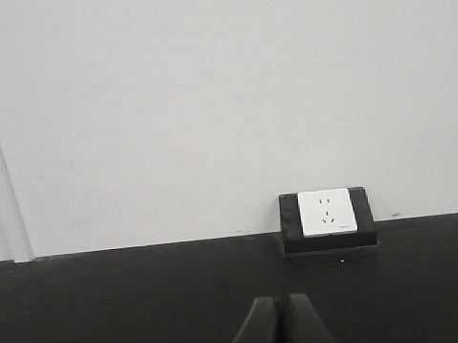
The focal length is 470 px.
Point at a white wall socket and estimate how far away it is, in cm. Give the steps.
Location: (325, 210)
Endpoints: (300, 215), (352, 209)
Apparent size = √((352 − 300)² + (215 − 209)²) = 52 px
Physical size ≈ 8.5 cm
Distance = focal length × physical size / apparent size = 470 × 8.5 / 52 = 76.8 cm
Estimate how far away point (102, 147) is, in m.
0.748
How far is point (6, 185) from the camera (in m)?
0.754
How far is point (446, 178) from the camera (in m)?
0.808
